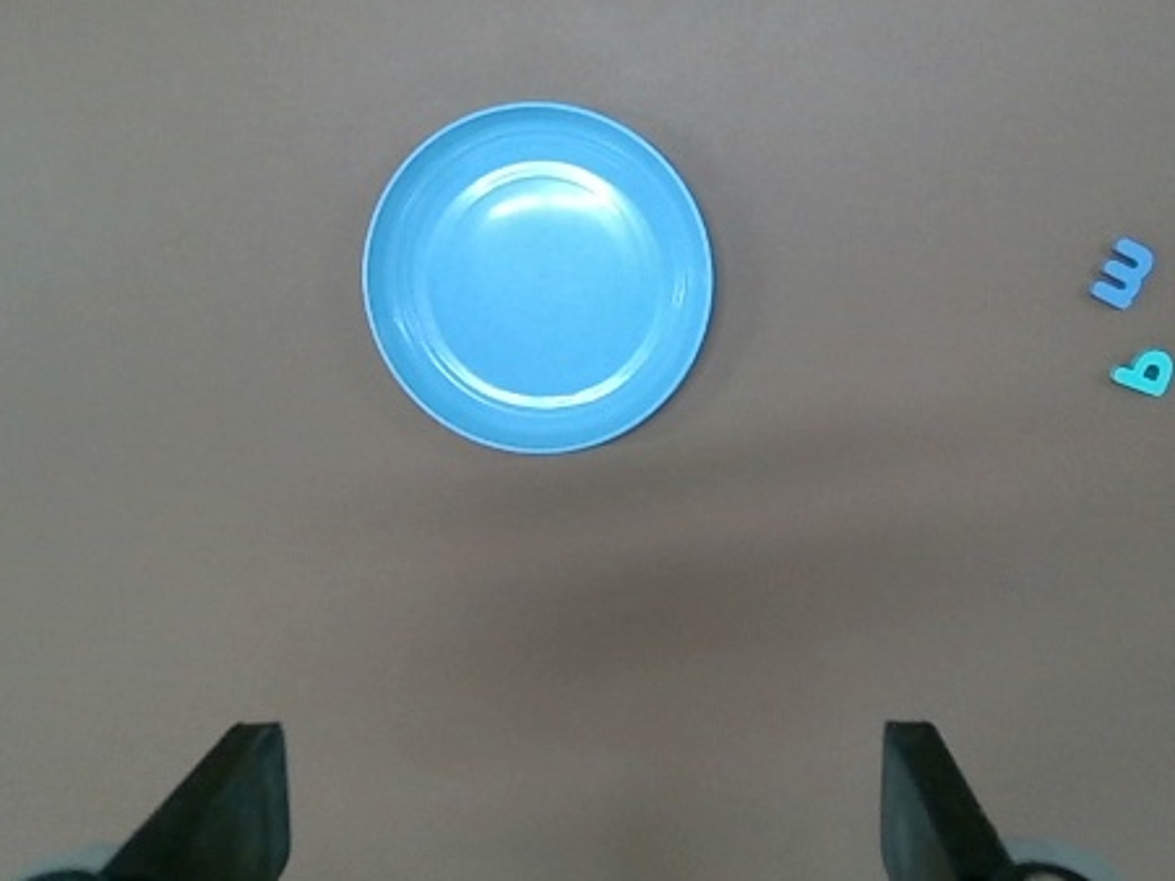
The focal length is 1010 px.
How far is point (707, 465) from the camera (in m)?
0.603
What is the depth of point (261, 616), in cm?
62.3
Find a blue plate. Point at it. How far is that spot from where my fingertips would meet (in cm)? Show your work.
Where the fingertips would meet: pixel (588, 745), depth ≈ 16.4 cm
Blue plate: pixel (535, 280), depth ≈ 58.7 cm
Forward = object depth - fingertip depth = 58.7 - 16.4 = 42.3 cm
Right of the fingertips ≈ -5.7 cm
Down from the fingertips ≈ -11.1 cm
Distance = √(forward² + right² + down²) = √(42.3² + (-5.7)² + (-11.1)²) = 44.1 cm
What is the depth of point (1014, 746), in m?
0.621
